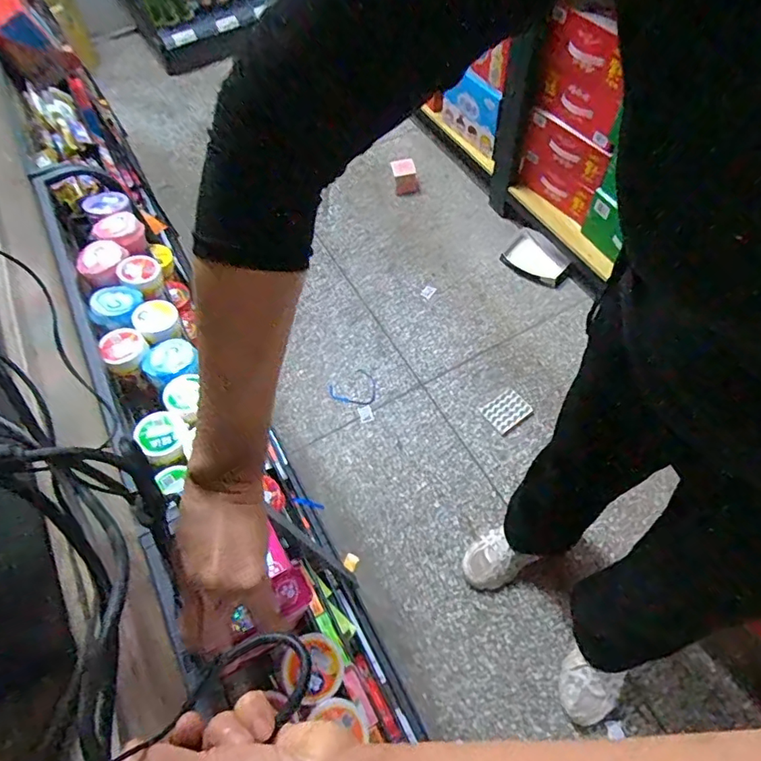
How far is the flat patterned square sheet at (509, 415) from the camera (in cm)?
138.0
